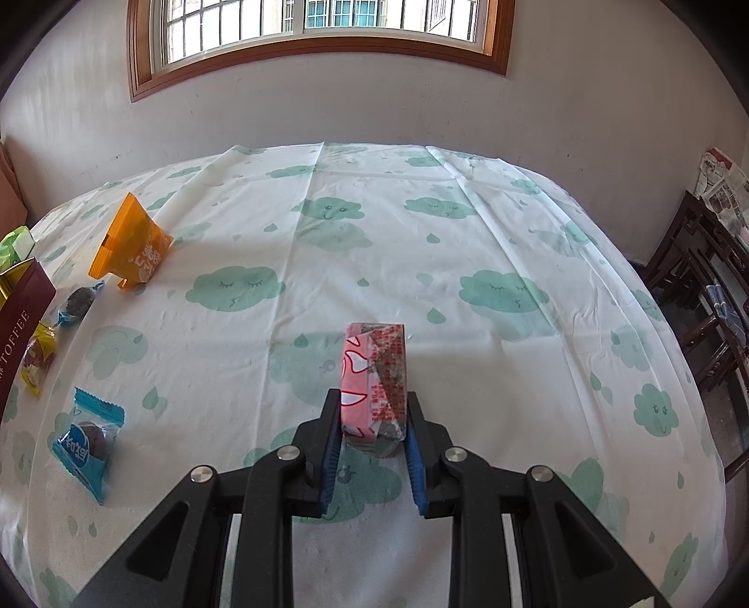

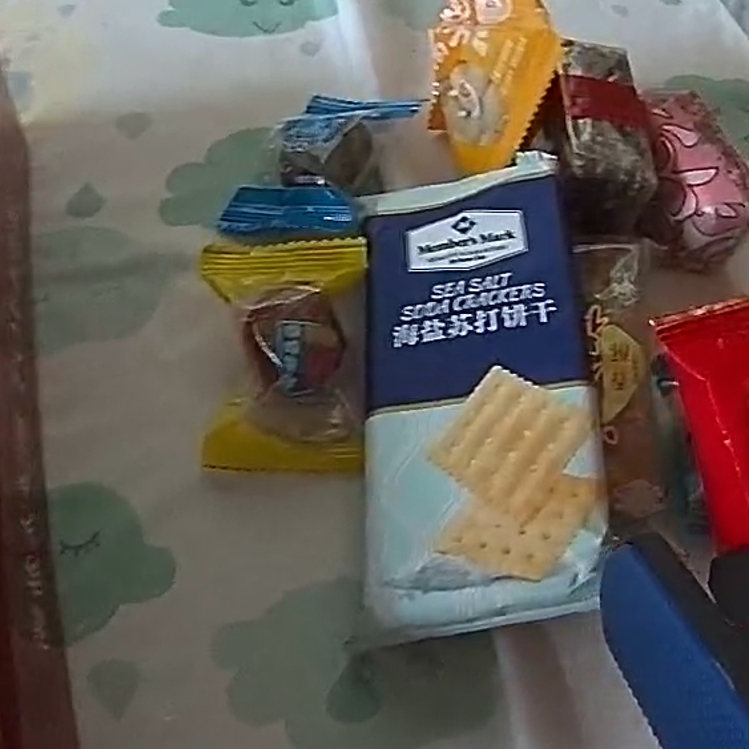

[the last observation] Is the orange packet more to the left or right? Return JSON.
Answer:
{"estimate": "right"}
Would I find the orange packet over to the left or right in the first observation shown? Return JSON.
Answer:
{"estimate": "left"}
